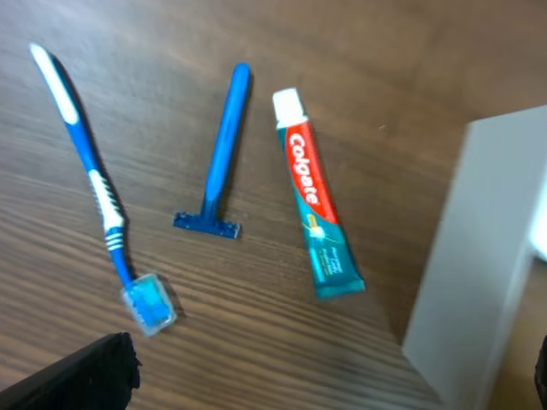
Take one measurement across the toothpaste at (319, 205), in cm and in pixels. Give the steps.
Actual size ~ 14.4 cm
Edge pixels: (292, 89), (341, 294)
Size in the image = sqrt((341 - 292)**2 + (294 - 89)**2) = 211 px
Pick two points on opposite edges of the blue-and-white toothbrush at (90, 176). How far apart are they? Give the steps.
Actual size ~ 19.4 cm
Edge pixels: (31, 44), (160, 329)
Size in the image = sqrt((160 - 31)**2 + (329 - 44)**2) = 313 px
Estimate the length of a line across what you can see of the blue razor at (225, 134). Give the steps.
Actual size ~ 11.2 cm
Edge pixels: (205, 231), (240, 62)
Size in the image = sqrt((240 - 205)**2 + (231 - 62)**2) = 173 px
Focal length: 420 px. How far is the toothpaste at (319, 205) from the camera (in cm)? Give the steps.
Distance = focal length * actual size / size in the image = 420 * 14.4 / 211 = 28.7 cm
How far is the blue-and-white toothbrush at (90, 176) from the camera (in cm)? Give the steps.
Distance = focal length * actual size / size in the image = 420 * 19.4 / 313 = 26.0 cm
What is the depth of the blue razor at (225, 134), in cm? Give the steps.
Distance = focal length * actual size / size in the image = 420 * 11.2 / 173 = 27.2 cm
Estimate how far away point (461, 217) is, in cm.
29.1
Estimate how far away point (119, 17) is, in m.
0.263
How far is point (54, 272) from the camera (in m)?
0.267
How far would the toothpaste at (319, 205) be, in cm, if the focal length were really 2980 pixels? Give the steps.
Distance = focal length * actual size / size in the image = 2980 * 14.4 / 211 = 203.4 cm
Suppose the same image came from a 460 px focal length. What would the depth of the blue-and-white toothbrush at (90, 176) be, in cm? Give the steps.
Distance = focal length * actual size / size in the image = 460 * 19.4 / 313 = 28.5 cm
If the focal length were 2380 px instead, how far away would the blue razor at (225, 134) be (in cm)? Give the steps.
Distance = focal length * actual size / size in the image = 2380 * 11.2 / 173 = 154.1 cm
